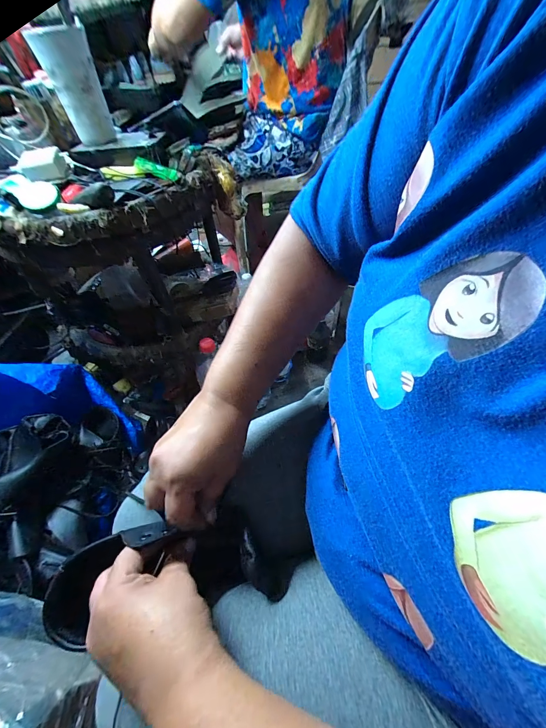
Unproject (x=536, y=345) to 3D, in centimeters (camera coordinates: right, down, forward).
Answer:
(10.3, -0.7, 11.5)

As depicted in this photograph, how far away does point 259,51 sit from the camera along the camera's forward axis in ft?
2.296

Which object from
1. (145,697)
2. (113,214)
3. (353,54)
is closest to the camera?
(145,697)

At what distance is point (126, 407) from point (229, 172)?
64.9 cm

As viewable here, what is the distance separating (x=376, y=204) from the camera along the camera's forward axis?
201 mm

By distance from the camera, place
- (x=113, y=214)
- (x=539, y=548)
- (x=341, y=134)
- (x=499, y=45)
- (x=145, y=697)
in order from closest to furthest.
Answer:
(x=539, y=548) < (x=499, y=45) < (x=145, y=697) < (x=113, y=214) < (x=341, y=134)

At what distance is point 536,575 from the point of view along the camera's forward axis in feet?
0.329

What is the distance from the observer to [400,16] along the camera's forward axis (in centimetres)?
69.9

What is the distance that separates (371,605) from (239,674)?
94 mm

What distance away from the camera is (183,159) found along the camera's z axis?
0.516 metres

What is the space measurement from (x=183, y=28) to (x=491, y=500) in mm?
1008

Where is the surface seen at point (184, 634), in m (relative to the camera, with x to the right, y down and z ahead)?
(-0.056, 0.173, 0.189)

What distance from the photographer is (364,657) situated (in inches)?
8.32

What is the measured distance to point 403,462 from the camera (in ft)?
0.476

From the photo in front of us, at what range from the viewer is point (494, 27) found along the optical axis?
0.404ft

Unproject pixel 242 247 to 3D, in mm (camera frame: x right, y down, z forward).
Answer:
(-112, -428, 1089)

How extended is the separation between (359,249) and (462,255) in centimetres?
11.2

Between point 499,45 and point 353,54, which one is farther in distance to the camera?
point 353,54

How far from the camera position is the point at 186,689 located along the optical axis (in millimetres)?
165

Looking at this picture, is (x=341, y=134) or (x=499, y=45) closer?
(x=499, y=45)

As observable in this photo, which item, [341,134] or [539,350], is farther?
[341,134]

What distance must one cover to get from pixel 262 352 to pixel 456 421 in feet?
0.557

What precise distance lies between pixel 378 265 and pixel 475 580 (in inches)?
6.25
